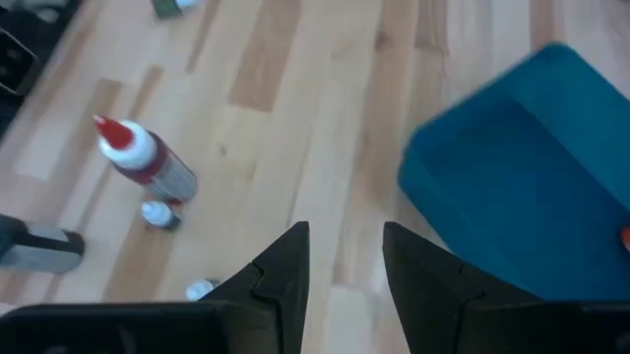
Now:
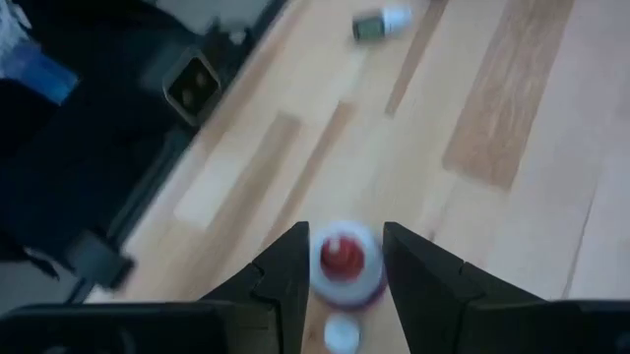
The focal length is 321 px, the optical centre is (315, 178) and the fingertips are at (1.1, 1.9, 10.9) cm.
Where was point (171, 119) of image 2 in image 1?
out of view
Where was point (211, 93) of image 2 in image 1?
[28, 67]
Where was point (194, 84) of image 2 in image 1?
[6, 58]
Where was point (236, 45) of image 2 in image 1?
[49, 24]
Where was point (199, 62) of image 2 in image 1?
[7, 37]
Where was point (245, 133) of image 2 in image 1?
[72, 98]
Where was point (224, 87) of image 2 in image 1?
[44, 61]
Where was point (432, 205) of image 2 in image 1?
[222, 129]
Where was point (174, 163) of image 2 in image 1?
[5, 131]
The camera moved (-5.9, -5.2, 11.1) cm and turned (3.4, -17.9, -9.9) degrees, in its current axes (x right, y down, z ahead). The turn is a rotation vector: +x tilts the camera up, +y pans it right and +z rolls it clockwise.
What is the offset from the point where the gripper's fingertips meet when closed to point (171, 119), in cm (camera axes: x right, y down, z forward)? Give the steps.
In image 1: out of view, so can't triangulate
Depth ≈ 26.1 cm
Right of the camera = (x − centre x) × depth ÷ focal length = (171 − 315) × 26.1 ÷ 321 = -11.7 cm
Down from the camera = (y − centre y) × depth ÷ focal length = (119 − 178) × 26.1 ÷ 321 = -4.8 cm
Offset = (right, down, depth) − fingertips = (-11.7, -4.8, 26.1) − (1.1, 1.9, 10.9) = (-12.8, -6.7, 15.2) cm
Between the fingers? no
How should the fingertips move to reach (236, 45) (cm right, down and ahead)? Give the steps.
In image 1: (49, 24)
Lens distortion: small, but the shift is too small to rely on once the turn is undone
Depth ≈ 29.1 cm
Right of the camera = (x − centre x) × depth ÷ focal length = (236 − 315) × 29.1 ÷ 321 = -7.2 cm
Down from the camera = (y − centre y) × depth ÷ focal length = (45 − 178) × 29.1 ÷ 321 = -12.1 cm
Offset = (right, down, depth) − fingertips = (-7.2, -12.1, 29.1) − (1.1, 1.9, 10.9) = (-8.3, -14.0, 18.2) cm
Between the fingers? no
